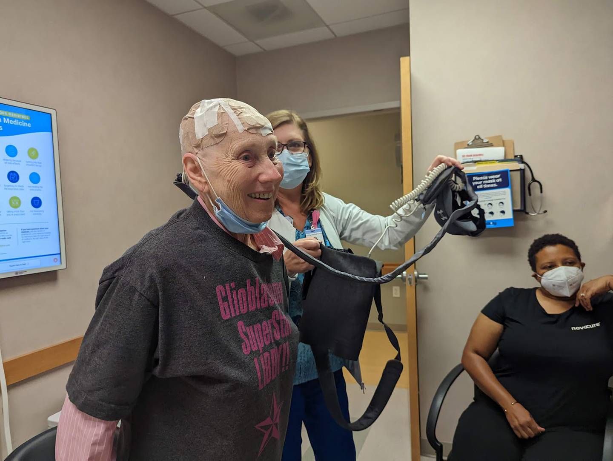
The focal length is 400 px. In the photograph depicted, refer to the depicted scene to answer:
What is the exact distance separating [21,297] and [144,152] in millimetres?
1116

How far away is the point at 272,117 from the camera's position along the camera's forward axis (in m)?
1.30

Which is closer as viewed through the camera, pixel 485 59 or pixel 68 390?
pixel 68 390

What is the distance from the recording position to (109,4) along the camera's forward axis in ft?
7.38

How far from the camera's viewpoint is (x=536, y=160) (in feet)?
6.44

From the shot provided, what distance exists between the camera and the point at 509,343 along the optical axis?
1.68 metres

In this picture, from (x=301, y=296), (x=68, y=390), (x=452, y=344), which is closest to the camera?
(x=68, y=390)

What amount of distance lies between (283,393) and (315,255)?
39 cm

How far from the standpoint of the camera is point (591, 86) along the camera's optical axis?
6.19 ft

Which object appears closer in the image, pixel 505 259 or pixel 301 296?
pixel 301 296

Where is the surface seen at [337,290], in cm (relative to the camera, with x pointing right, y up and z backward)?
(9, -17, -112)

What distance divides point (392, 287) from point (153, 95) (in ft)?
10.4

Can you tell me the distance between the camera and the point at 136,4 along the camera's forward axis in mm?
2439

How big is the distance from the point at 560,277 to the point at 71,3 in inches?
105

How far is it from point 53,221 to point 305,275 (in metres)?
1.38

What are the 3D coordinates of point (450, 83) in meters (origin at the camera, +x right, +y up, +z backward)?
(0.75, 0.77, -2.07)

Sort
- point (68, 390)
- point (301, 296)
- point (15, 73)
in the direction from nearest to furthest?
point (68, 390), point (301, 296), point (15, 73)

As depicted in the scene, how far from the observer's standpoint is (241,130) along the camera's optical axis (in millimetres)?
741

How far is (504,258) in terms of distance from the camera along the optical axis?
80.0 inches

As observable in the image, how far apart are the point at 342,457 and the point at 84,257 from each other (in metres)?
1.63

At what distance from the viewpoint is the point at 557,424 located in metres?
1.58

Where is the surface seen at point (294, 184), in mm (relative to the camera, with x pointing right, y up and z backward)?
(-39, 153, -1311)

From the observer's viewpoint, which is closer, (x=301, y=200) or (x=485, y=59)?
(x=301, y=200)
